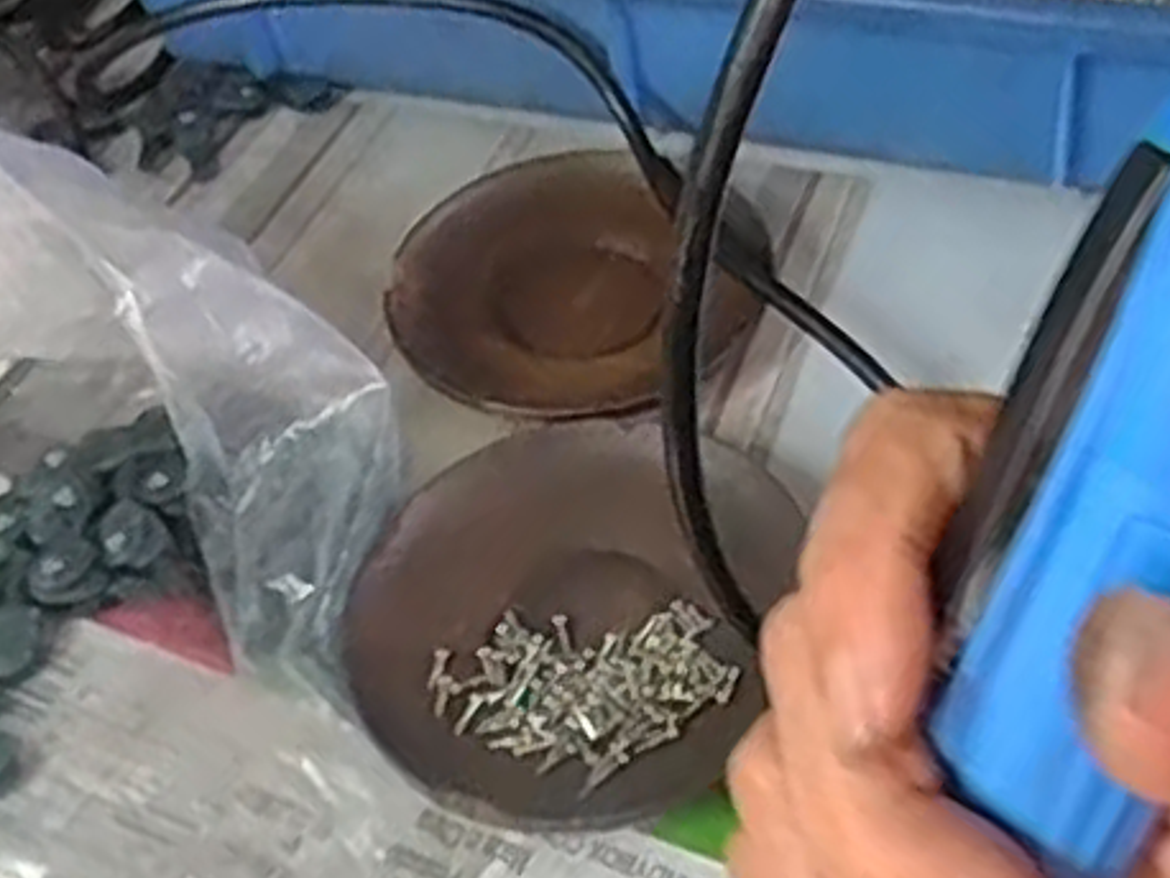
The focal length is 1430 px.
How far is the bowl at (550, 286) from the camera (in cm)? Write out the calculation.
Endpoints: (382, 307), (763, 310)
Physical size: about 11.9 cm
Size in the image = sqrt((763 - 382)^2 + (310 - 307)^2) = 381 px
Distance = focal length * physical size / size in the image = 1430 * 11.9 / 381 = 44.7 cm
